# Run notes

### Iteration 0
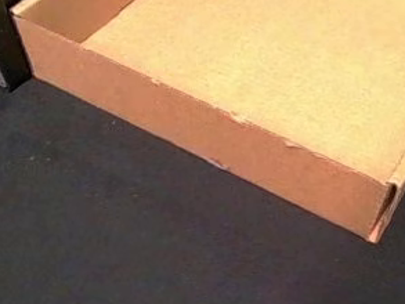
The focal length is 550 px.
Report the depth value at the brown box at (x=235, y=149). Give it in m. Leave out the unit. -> 0.237
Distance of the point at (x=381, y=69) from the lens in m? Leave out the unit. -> 0.297

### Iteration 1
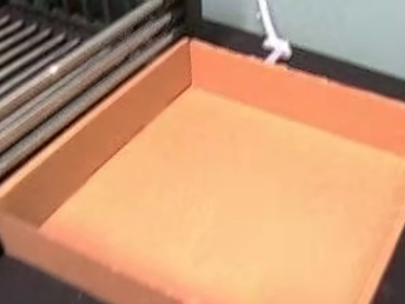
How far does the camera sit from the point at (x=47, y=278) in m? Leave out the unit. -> 0.303
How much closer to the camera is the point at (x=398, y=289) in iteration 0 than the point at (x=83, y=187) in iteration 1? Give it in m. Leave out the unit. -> 0.146
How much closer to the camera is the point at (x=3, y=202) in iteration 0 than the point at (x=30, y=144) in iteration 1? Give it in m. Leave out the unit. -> 0.067
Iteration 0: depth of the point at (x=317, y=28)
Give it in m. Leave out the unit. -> 0.323
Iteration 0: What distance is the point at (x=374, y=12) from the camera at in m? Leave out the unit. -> 0.332
